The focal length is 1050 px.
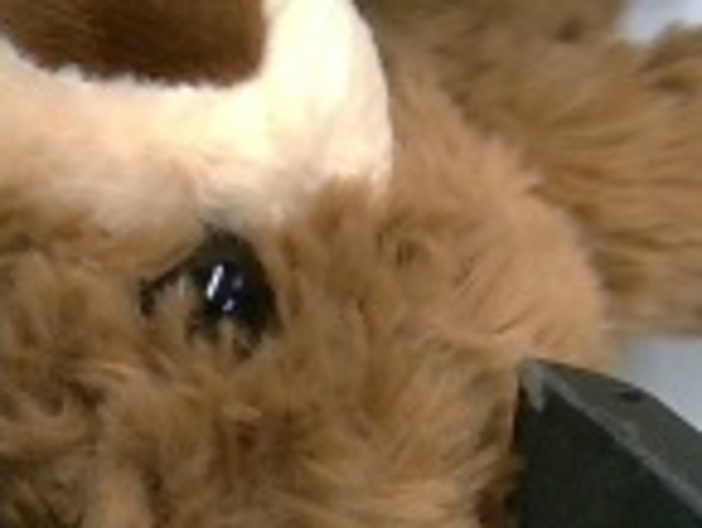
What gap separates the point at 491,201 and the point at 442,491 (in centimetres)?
3.0

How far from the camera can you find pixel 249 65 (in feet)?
0.322

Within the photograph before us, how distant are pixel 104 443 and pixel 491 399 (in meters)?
0.036

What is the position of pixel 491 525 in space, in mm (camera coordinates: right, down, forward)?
(12, 23, 95)

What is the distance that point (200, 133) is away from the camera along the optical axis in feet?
0.333

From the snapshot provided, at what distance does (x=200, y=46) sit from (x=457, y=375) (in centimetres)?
4.0

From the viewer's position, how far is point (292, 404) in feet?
0.293

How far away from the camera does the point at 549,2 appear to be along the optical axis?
0.492ft

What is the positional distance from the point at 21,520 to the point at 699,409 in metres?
0.166

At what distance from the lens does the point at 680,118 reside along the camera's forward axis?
144mm

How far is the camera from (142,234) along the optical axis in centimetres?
9.0

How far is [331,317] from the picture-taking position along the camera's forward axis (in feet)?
0.307

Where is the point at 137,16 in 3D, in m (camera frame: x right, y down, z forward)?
(-0.020, -0.023, 0.100)

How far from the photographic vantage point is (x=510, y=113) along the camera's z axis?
0.138 metres

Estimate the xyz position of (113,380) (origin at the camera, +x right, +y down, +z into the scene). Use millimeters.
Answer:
(-20, 10, 84)

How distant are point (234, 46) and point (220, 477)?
0.132ft

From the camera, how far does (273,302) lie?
0.304 ft
